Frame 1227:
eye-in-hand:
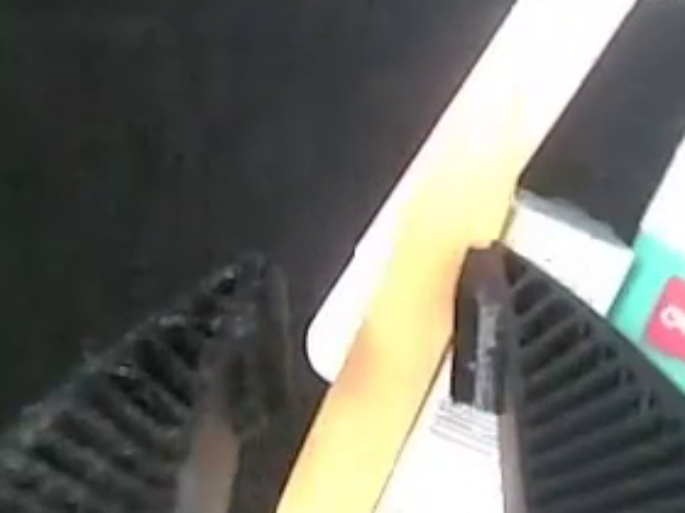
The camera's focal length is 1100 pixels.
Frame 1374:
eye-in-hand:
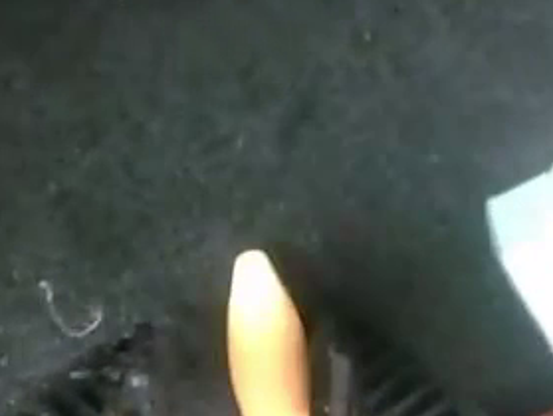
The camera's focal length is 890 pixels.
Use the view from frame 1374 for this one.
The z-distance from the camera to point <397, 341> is 12.2 cm.
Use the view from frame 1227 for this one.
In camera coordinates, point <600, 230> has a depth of 14.1 cm.
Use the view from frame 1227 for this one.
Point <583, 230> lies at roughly 13.7 cm from the camera.
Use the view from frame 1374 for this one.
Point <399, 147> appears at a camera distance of 11.1 cm.
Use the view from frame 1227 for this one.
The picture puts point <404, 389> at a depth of 13.9 cm.
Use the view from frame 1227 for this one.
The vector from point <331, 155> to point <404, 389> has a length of 3.3 cm.
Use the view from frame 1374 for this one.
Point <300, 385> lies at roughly 12.5 cm from the camera.
